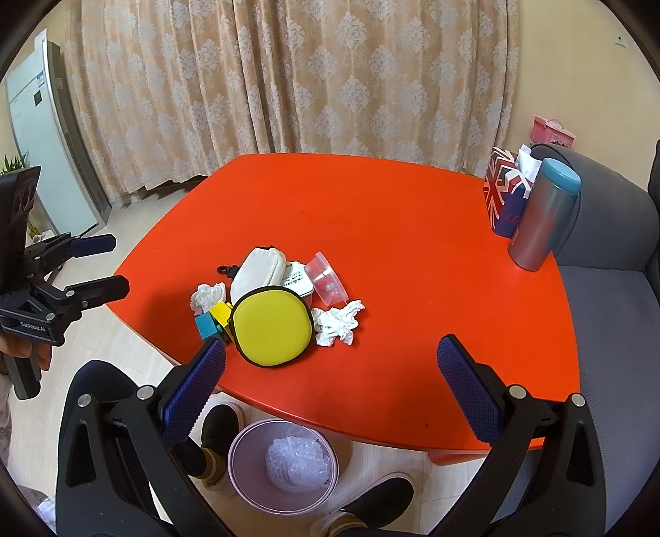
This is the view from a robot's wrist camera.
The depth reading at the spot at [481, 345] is 23.2 cm.
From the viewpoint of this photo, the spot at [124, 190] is 144.1 cm away.
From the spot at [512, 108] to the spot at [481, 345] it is 133.8 cm.
